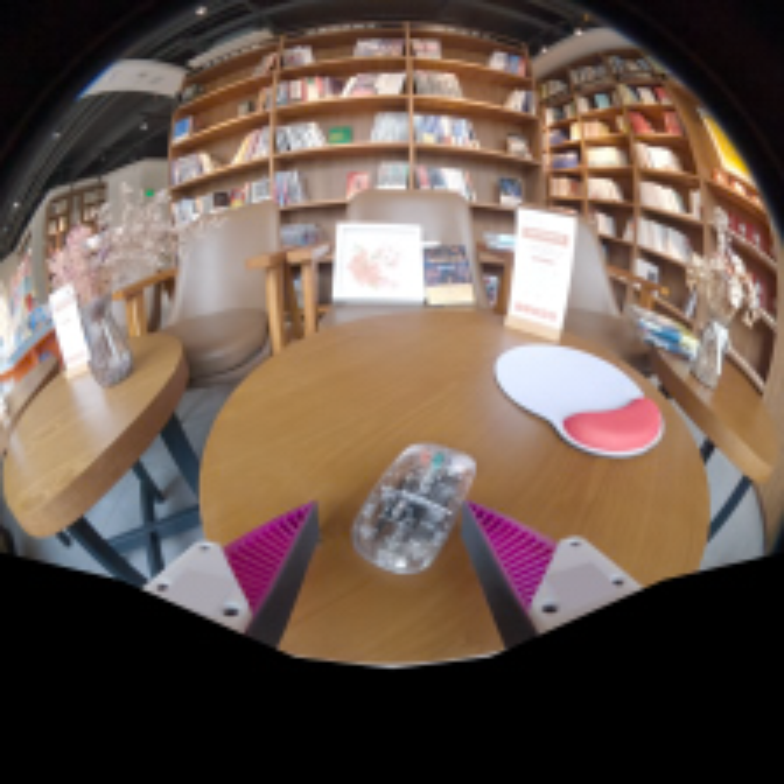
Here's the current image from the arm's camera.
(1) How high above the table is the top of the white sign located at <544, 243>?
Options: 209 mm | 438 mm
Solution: 209 mm
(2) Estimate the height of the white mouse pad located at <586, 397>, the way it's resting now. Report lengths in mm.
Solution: 19 mm.
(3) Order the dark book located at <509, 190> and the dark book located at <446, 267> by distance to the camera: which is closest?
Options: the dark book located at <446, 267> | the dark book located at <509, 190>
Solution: the dark book located at <446, 267>
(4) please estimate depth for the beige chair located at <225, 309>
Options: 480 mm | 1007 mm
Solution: 1007 mm
